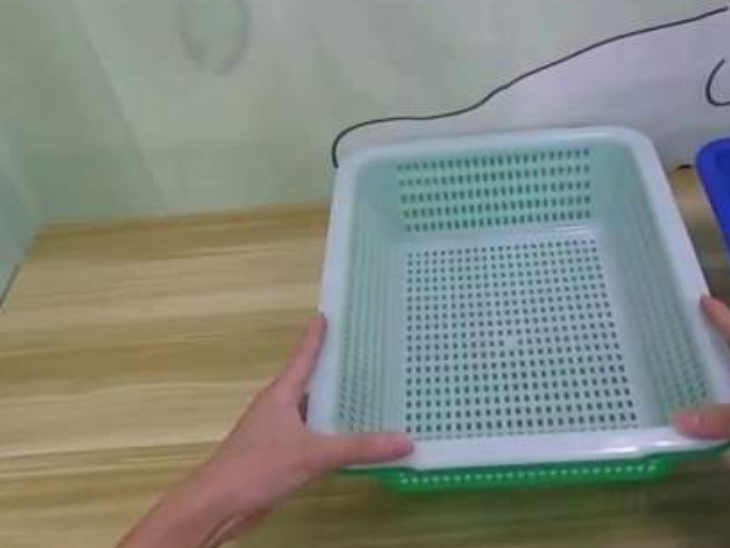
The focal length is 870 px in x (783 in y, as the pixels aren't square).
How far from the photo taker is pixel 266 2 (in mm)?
720

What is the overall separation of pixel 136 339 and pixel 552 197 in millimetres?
390

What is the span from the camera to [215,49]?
75.4cm

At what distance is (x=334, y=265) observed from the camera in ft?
2.152

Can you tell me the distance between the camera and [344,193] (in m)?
0.718

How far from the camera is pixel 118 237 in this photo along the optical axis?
0.877 metres

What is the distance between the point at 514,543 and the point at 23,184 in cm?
58.9

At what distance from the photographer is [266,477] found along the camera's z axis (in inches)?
19.61

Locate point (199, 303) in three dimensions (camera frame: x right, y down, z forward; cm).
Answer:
(-15.0, 2.9, 80.5)

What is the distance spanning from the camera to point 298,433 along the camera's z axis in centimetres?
52.5

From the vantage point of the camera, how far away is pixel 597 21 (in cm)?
72.3

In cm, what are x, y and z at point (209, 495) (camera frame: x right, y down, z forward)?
(-8.3, 13.1, 48.4)

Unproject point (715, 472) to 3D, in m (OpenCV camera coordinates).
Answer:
(0.243, 0.152, 0.605)

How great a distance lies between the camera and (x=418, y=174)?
757 mm
